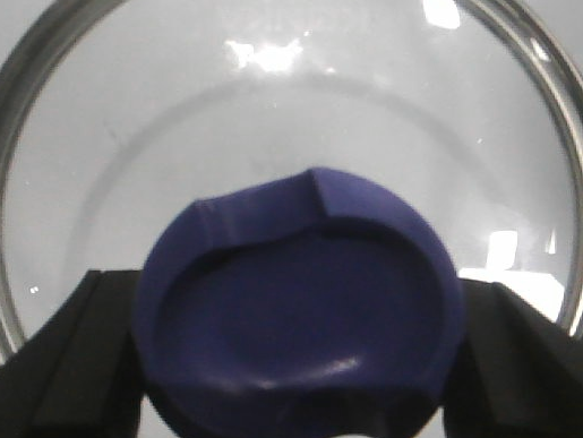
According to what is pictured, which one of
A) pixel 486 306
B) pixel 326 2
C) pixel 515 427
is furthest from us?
pixel 326 2

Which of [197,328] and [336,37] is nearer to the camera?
[197,328]

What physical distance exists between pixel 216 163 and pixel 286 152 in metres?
0.026

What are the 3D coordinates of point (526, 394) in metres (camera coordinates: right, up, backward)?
(0.034, -0.025, -0.081)

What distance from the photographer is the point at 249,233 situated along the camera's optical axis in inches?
3.23

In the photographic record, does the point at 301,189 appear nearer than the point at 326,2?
Yes

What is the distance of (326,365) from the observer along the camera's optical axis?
87 mm

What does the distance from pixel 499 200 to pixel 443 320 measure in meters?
0.134

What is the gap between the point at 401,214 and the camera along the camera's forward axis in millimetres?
84

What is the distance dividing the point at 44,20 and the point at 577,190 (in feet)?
0.565

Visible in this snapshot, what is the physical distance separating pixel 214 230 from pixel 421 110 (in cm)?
13.7

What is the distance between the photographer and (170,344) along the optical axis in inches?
3.29

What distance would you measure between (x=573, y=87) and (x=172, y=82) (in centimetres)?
13.1

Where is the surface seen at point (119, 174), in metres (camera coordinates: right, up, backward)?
(-0.062, 0.016, -0.199)

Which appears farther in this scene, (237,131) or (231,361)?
(237,131)

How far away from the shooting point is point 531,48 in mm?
172

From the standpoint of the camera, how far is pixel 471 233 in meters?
0.207

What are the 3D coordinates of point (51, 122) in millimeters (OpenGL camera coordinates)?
(-85, 34, -196)

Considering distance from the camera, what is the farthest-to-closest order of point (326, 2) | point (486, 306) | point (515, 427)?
1. point (326, 2)
2. point (486, 306)
3. point (515, 427)

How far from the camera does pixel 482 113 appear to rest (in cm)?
19.9

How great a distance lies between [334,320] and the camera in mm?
87

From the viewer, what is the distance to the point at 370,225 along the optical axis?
81mm
